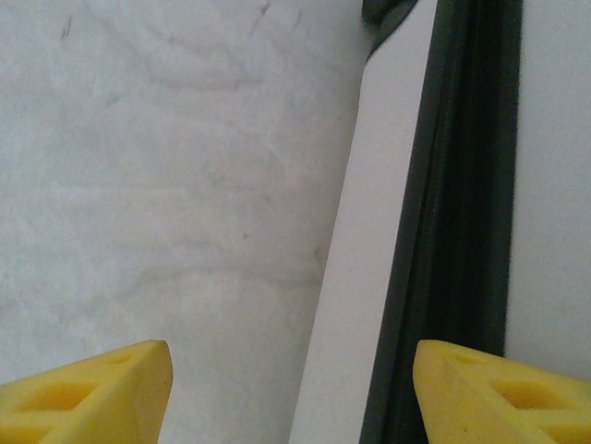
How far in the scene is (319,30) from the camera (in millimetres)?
241

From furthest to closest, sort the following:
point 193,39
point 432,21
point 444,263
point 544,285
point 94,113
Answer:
point 193,39, point 94,113, point 432,21, point 444,263, point 544,285

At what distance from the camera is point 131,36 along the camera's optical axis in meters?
0.197

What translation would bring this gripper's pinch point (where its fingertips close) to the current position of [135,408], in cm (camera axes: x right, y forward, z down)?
(-3.2, -2.0, 0.2)

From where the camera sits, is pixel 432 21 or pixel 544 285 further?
pixel 432 21

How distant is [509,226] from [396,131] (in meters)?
0.055

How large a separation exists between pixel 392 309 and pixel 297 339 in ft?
0.380

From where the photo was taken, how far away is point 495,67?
109mm

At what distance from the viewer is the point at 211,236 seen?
7.77 inches

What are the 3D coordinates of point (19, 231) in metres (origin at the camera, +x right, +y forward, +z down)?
(-0.126, 0.167, 0.004)

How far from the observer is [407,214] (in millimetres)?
110

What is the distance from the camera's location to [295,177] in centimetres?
22.0

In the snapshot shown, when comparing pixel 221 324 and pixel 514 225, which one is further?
pixel 221 324

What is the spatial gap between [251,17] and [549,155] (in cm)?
19.8

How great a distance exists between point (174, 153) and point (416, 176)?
135 millimetres

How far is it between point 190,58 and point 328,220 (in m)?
0.124

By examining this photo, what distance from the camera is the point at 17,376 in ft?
0.520

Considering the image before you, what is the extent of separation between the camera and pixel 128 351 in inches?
3.23

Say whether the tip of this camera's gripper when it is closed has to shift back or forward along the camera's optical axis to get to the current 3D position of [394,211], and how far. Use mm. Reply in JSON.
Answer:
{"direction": "forward", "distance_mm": 25}

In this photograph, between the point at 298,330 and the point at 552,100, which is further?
the point at 298,330

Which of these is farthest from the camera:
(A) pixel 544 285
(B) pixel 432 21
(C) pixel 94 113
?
(C) pixel 94 113

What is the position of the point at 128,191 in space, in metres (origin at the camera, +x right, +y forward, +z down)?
(-0.083, 0.186, -0.016)

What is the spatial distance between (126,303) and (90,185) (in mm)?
61

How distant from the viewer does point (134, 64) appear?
0.642 ft

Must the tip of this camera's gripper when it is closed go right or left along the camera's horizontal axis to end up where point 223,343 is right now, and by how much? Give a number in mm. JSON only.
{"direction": "left", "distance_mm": 36}

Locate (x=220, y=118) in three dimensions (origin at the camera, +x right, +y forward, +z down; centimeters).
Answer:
(-4.0, 20.8, -6.0)

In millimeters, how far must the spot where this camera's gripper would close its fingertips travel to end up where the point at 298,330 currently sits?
117
